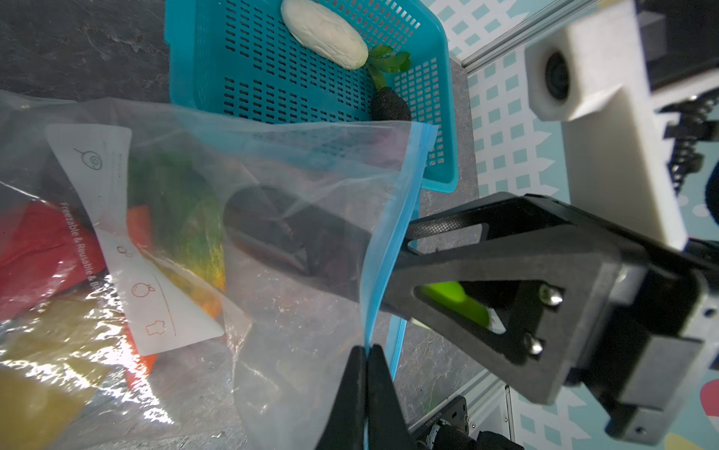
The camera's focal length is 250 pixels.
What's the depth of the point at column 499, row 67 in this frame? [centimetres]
66 cm.
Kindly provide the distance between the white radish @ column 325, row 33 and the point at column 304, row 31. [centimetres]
3 cm.
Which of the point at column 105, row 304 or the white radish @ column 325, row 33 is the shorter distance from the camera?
The point at column 105, row 304.
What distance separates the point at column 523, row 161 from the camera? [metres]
0.62 m.
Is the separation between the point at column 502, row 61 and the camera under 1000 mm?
Yes.
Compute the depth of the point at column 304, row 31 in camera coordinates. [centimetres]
32 cm.
